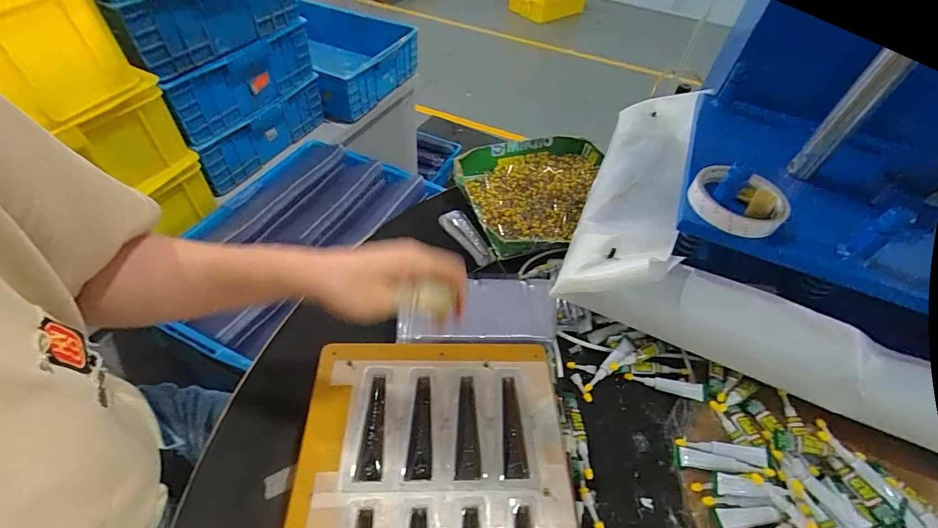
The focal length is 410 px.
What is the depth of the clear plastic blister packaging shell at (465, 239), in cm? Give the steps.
Edge pixels: (446, 212), (490, 263)
True size ≈ 9.3 cm
Apparent size = √((490 − 446)² + (263 − 212)²) = 67 px
Distance from the camera = focal length × true size ÷ apparent size = 410 × 9.3 ÷ 67 = 56.9 cm
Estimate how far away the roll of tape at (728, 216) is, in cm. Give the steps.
Edge pixels: (690, 183), (785, 221)
True size ≈ 10.5 cm
Apparent size = √((785 − 690)² + (221 − 183)²) = 102 px
Distance from the camera = focal length × true size ÷ apparent size = 410 × 10.5 ÷ 102 = 42.2 cm
